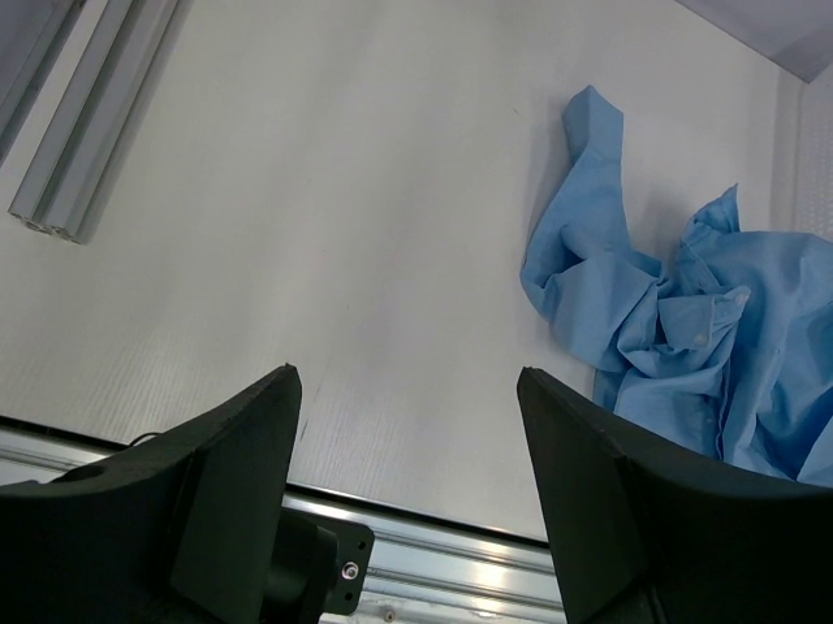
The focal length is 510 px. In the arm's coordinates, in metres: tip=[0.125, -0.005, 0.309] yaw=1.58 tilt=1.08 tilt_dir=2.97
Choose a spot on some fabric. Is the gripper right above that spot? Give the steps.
Fabric: at (710, 347)
Going straight down, the gripper lands at: (297, 399)
Gap right in the image ~ 0.348 m
Gap up in the image ~ 0.052 m
Image right, in the arm's axes = (cos(yaw), sin(yaw)) = (cos(1.58), sin(1.58)) = (-0.009, 1.000)
Image up, in the arm's axes = (-sin(yaw), cos(yaw)) = (-1.000, -0.009)
Move = gap right * image right + gap up * image up = 0.348 * (-0.009, 1.000) + 0.052 * (-1.000, -0.009) = (-0.055, 0.348) m
Goal = tip + move = (0.125, -0.005) + (-0.055, 0.348) = (0.070, 0.343) m
Length of the move = sqrt((-0.055)**2 + 0.348**2) = 0.352 m
Lined up (within 0.02 m)? 0.352 >= 0.02, so no
